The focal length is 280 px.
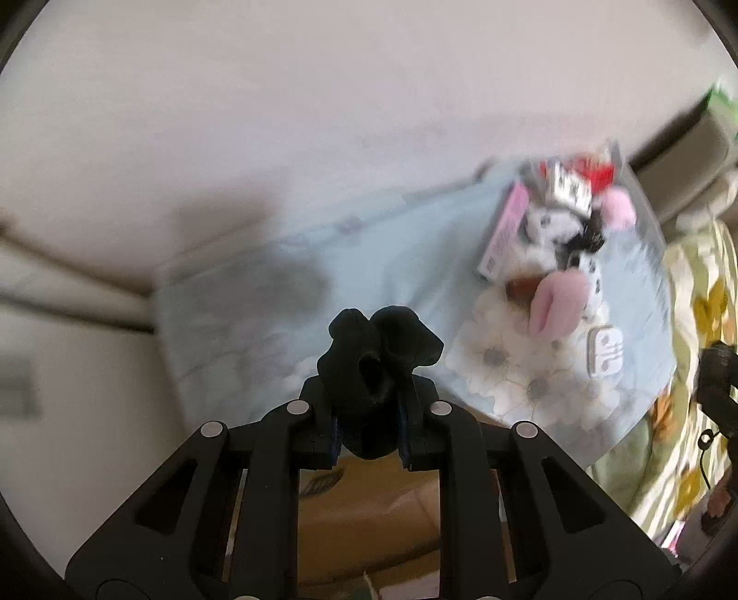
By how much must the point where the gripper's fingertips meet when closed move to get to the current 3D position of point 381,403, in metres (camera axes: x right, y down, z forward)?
(0.005, 0.000, -0.041)

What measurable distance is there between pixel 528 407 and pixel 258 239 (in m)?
0.357

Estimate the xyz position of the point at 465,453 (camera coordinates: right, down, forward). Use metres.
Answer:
(0.024, 0.039, 0.060)

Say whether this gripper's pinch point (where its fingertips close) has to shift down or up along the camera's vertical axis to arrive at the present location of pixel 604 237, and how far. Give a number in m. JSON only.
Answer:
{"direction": "up", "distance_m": 0.117}

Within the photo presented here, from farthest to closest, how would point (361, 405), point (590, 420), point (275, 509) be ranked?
point (590, 420)
point (361, 405)
point (275, 509)

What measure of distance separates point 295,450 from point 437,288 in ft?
0.881

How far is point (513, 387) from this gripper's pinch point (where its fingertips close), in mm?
238

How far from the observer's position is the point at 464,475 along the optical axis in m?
0.053

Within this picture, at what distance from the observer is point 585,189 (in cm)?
26.3

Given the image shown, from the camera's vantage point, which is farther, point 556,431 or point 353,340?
point 556,431

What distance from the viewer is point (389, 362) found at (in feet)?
0.323

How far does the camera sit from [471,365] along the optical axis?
0.966 ft

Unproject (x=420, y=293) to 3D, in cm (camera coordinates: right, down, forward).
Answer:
(5.7, -0.4, 30.6)

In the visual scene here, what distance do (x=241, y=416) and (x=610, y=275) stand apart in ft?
1.748

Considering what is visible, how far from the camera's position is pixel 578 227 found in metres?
0.270

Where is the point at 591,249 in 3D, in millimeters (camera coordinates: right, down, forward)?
(279, -60, 269)

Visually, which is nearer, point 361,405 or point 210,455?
point 210,455

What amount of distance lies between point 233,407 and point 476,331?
29.1cm

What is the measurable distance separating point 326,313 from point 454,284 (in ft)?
0.484

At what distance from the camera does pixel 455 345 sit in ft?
0.985

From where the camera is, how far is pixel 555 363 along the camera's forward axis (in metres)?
0.280

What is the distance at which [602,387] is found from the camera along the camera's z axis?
26.7 cm

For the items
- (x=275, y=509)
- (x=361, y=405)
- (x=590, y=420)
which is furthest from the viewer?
(x=590, y=420)

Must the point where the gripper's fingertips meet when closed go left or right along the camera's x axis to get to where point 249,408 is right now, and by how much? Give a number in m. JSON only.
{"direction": "left", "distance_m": 0.137}

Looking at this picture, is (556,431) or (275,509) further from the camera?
(556,431)

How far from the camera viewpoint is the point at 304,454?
6.7 centimetres

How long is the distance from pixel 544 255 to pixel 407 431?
0.298 metres
